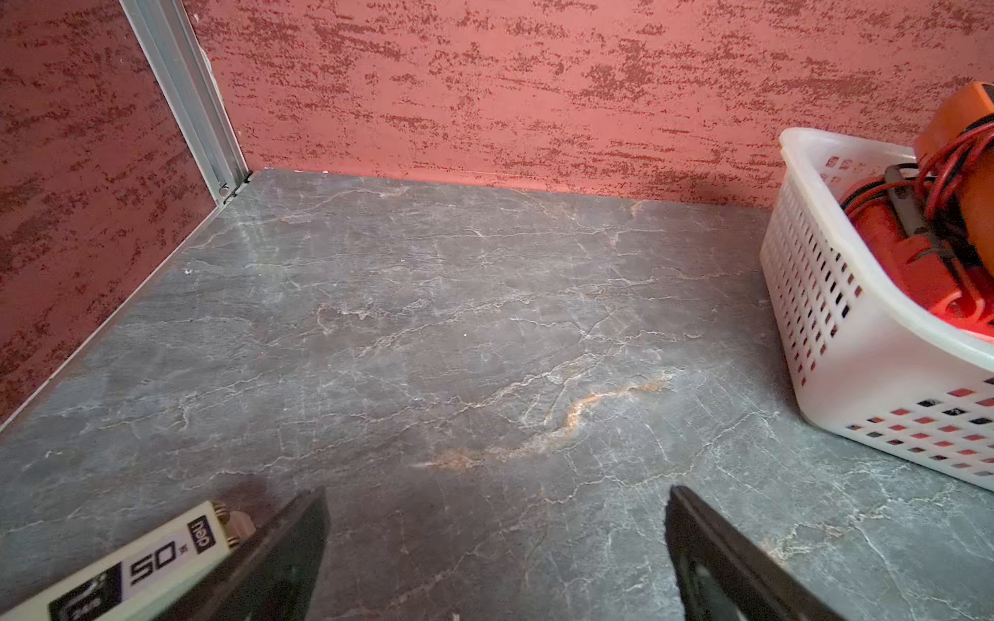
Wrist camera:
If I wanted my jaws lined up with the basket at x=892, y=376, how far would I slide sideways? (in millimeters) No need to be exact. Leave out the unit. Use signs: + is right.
+193
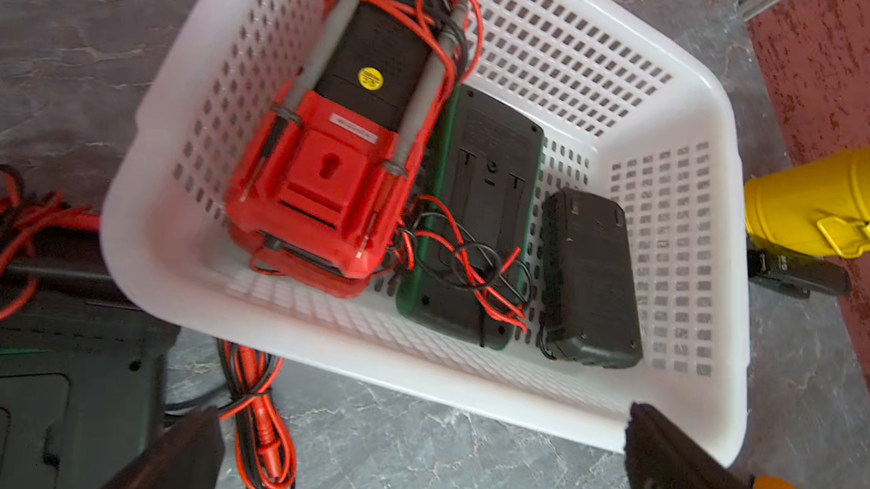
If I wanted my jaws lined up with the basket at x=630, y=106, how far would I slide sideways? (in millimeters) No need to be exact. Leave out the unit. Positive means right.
+177
